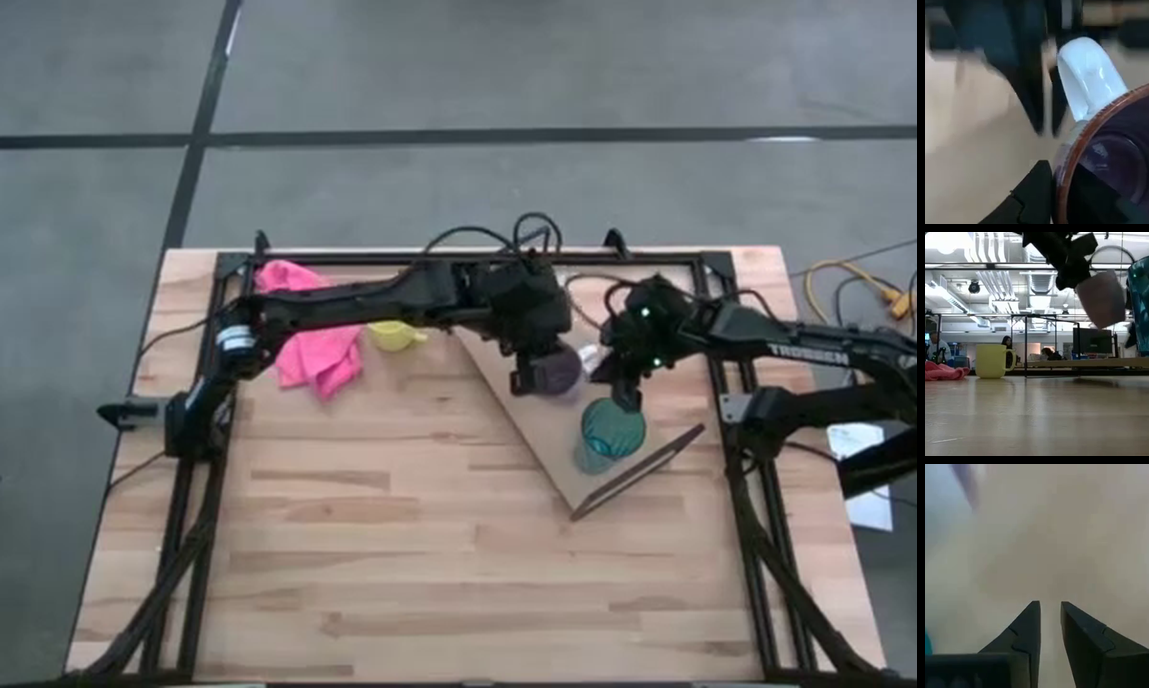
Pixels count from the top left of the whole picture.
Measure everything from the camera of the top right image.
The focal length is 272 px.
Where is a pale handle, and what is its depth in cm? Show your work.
Position in the image: (1088, 73)
Edges: (1063, 89), (1111, 60)
Span in the image = sqrt((1111 - 1063)^2 + (89 - 60)^2) = 56 px
Actual span ≈ 2.3 cm
Distance from the camera = focal length * actual span / span in the image = 272 * 2.3 / 56 = 11.2 cm
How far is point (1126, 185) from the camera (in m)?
0.14
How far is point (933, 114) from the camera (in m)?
0.33
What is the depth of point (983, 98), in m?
0.34
